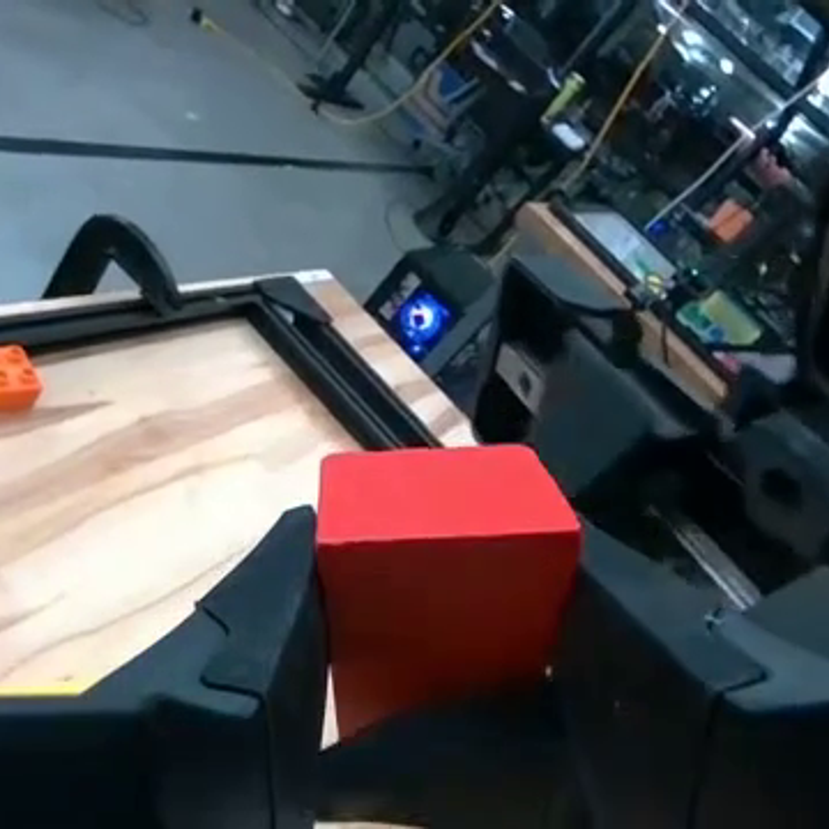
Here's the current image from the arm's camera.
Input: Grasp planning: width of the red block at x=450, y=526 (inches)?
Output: Roughly 1.1 inches.
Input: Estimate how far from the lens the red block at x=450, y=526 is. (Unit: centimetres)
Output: It's 8.5 centimetres away.
